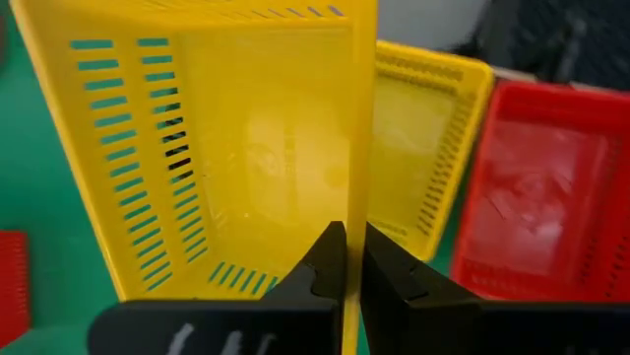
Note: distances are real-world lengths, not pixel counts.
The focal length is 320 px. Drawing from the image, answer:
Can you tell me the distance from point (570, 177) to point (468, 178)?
0.08m

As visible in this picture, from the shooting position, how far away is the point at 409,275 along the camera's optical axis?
6.7cm

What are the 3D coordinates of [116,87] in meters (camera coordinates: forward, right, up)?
(0.135, -0.084, 0.039)

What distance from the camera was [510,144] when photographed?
26.9cm

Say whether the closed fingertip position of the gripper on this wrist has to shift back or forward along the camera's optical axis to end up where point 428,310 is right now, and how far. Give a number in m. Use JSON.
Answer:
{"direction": "back", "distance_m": 0.060}

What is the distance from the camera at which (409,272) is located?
0.224 ft

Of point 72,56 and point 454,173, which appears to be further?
point 454,173

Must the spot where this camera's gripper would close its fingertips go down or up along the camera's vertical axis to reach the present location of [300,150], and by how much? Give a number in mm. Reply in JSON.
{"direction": "up", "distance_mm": 34}

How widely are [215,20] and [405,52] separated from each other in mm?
147

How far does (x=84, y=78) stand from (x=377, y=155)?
22.7 centimetres

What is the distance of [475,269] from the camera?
0.864 feet

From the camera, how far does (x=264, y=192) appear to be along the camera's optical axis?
7.06 inches

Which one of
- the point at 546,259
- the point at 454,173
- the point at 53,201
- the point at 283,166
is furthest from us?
the point at 53,201

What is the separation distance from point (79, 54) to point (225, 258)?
0.405ft

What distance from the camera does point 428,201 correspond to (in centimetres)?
27.0

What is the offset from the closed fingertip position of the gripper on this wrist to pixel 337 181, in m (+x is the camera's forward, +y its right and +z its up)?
(0.054, 0.000, 0.018)

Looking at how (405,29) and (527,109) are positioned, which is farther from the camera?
(405,29)

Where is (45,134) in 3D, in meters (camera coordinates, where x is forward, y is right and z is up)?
(0.393, -0.335, 0.056)

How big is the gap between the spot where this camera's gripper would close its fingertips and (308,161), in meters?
0.06

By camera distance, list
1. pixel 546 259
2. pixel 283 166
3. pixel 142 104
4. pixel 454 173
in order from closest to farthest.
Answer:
pixel 142 104 < pixel 283 166 < pixel 454 173 < pixel 546 259

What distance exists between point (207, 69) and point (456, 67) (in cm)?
17.5

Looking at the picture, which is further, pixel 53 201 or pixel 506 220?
pixel 53 201

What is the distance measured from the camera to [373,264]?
0.08m

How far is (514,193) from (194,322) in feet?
0.97

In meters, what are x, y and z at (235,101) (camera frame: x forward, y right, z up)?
(0.164, -0.041, 0.040)

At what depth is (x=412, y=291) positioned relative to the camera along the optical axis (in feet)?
0.20

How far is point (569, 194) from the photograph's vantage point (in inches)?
10.19
